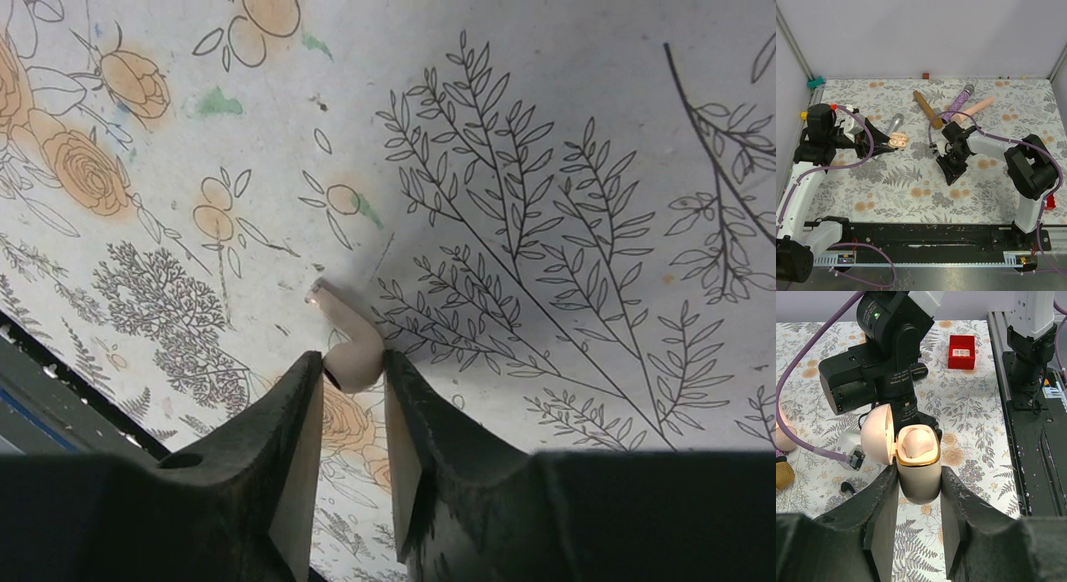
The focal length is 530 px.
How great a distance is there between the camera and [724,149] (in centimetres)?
9.3

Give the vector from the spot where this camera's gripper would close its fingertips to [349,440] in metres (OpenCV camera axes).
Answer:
(-0.004, 0.034, 0.038)

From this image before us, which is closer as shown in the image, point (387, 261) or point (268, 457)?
point (268, 457)

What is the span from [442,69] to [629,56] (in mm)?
32

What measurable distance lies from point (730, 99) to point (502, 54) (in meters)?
0.04

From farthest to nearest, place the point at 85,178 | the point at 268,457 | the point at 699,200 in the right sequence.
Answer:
1. the point at 85,178
2. the point at 699,200
3. the point at 268,457

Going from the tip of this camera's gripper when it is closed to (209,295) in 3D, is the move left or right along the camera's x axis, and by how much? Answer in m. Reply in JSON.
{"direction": "left", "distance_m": 0.047}

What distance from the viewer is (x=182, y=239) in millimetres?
151

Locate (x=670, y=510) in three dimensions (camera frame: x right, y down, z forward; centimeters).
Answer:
(1.7, 1.3, 3.2)

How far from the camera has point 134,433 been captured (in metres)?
0.25

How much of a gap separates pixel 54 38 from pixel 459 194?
0.10 metres

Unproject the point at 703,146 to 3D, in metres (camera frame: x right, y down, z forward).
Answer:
(0.054, -0.025, 0.094)

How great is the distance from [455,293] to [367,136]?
4.3 cm

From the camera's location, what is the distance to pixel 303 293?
0.15 m

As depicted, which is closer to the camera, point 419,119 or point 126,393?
point 419,119

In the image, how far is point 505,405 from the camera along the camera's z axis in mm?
149

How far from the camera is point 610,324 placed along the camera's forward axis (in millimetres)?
122

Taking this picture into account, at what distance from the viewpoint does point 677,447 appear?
0.14 metres

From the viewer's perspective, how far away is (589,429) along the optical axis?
5.69 inches

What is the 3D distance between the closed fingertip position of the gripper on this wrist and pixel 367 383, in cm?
0.9

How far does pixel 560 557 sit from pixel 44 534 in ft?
0.10

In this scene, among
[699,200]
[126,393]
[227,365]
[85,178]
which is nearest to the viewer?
[699,200]

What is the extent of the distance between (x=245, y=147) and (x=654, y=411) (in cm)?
12.0

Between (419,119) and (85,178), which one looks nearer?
(419,119)

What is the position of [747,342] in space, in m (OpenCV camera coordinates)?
(0.075, 0.011, 0.114)

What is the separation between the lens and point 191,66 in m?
0.12

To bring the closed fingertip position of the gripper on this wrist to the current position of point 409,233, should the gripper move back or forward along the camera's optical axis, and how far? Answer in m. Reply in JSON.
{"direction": "back", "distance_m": 0.024}
